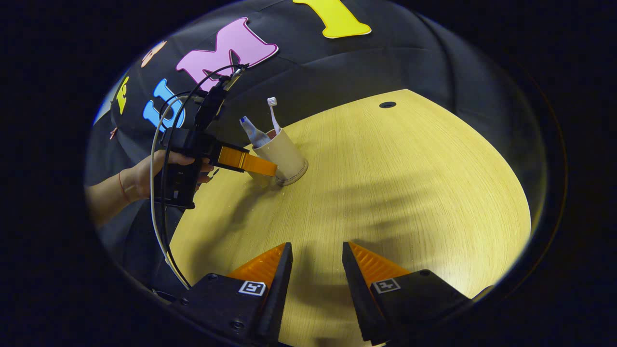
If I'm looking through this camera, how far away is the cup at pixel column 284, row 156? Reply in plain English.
30.8 cm.
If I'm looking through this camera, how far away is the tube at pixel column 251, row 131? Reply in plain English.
28.8 cm.
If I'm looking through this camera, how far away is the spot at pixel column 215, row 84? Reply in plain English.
39.2 cm.
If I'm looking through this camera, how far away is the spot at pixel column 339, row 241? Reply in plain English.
19.0 cm.
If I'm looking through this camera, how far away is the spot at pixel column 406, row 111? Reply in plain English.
32.5 cm.
